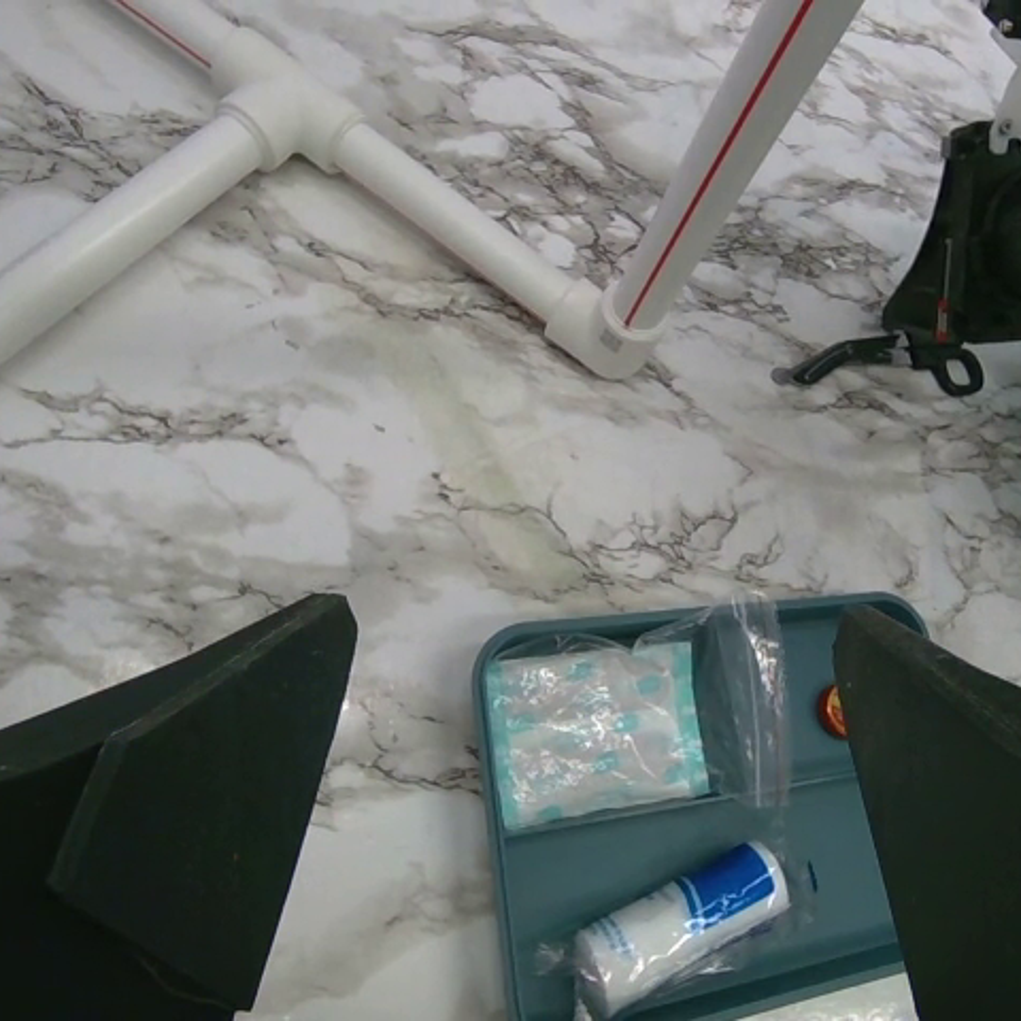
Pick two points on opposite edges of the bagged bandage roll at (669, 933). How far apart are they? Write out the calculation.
Actual span: about 9.0 cm
Edges: (576, 984), (784, 872)
Span in pixels = sqrt((784 - 576)^2 + (984 - 872)^2) = 236 px
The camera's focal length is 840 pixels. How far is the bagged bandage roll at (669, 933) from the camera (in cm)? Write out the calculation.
Distance from the camera = focal length * actual span / span in pixels = 840 * 9.0 / 236 = 32.0 cm
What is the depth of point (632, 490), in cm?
40.2
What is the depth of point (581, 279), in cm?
39.6
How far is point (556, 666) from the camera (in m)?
0.35
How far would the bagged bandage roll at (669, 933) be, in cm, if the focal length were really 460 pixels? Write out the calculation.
Distance from the camera = focal length * actual span / span in pixels = 460 * 9.0 / 236 = 17.5 cm
